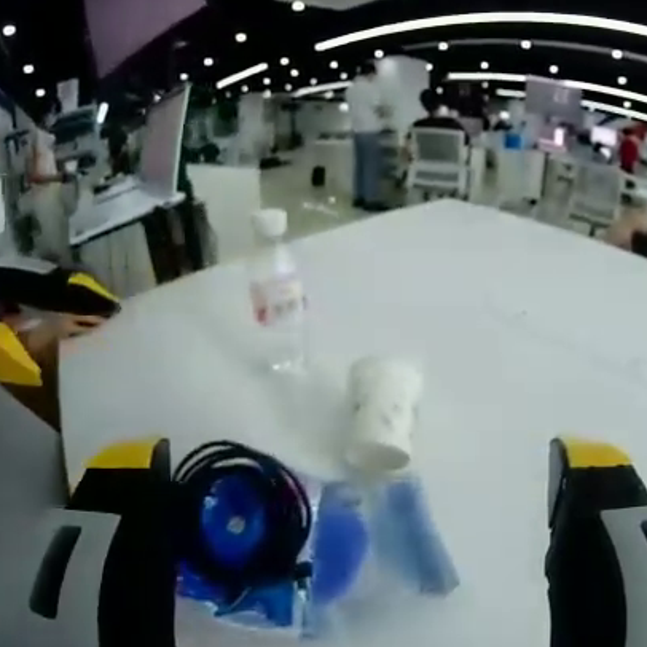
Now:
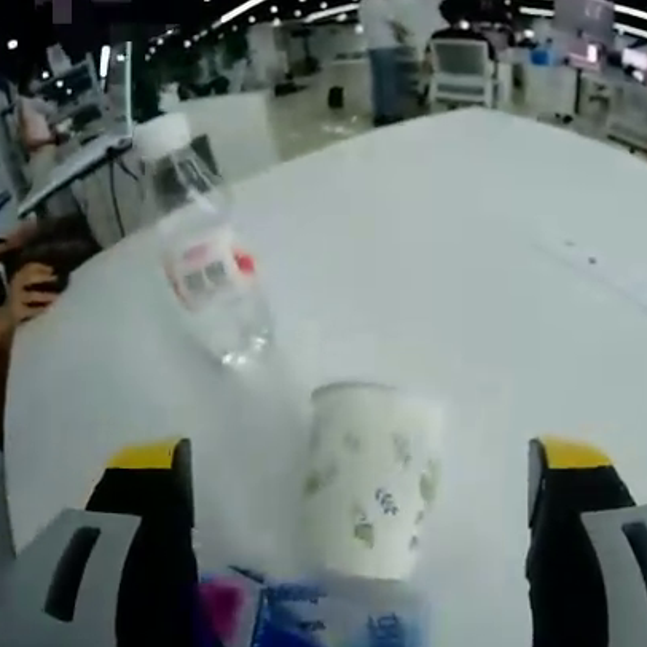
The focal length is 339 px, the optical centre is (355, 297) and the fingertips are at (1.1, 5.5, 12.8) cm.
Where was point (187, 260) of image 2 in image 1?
[279, 294]
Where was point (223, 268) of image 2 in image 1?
[296, 304]
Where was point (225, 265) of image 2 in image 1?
[297, 302]
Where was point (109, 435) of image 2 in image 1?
[166, 417]
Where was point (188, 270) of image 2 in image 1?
[277, 301]
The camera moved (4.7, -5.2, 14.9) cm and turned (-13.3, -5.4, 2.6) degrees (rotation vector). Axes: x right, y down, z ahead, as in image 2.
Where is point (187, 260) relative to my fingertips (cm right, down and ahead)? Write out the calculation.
Same point in image 1: (279, 294)
Lens distortion: too large to triangulate
Depth by eye ≈ 17.3 cm
Right of the camera ≈ -9.4 cm
Down from the camera ≈ -2.0 cm
Offset = (right, down, depth) - fingertips = (-9.4, -2.0, 17.3) - (1.1, 5.5, 12.8) = (-10.5, -7.5, 4.5) cm
If I closed now, would that point be between the fingertips? no
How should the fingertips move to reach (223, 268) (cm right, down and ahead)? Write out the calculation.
Same point in image 1: (296, 304)
Lens distortion: small
With the camera's turn undone = (296, 304) rotated by (13.3, 5.4, -2.6) degrees = (326, 227)
Disparity in x = 326 - 223 = 103 px
Pixels from centre = 326 - 355 = -29 px
Depth = (focal length × move right - pixels from centre × move ahead) / disparity = (339 × 4.7 - (-29) × 14.9) / 103 = (1593.3 - (-432.1)) / 103 = 2025.4 / 103 = 19.7 cm
Right of the camera ≈ -8.0 cm
Down from the camera ≈ -1.7 cm
Offset = (right, down, depth) - fingertips = (-8.0, -1.7, 19.7) - (1.1, 5.5, 12.8) = (-9.1, -7.2, 6.9) cm
If I closed now, would that point be between the fingertips? no
